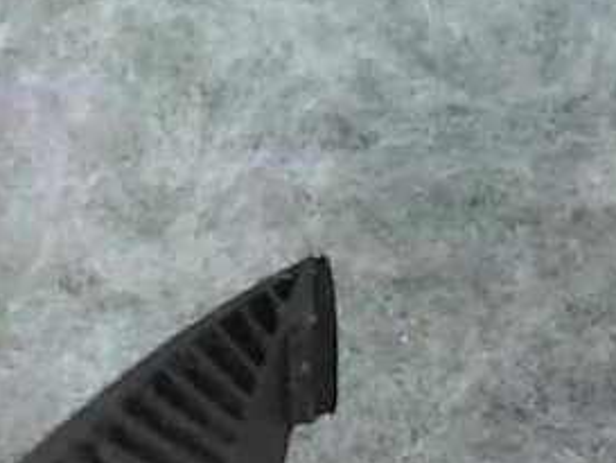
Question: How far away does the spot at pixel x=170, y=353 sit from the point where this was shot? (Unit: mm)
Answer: 106 mm

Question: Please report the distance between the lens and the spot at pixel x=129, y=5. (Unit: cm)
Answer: 14.0 cm

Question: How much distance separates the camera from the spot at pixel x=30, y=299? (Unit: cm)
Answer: 14.8 cm

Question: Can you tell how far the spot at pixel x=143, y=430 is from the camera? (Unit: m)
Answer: 0.098 m

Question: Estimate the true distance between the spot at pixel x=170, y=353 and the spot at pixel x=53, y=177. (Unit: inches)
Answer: 1.9 in

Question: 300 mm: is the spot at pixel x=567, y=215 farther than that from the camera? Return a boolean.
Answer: false

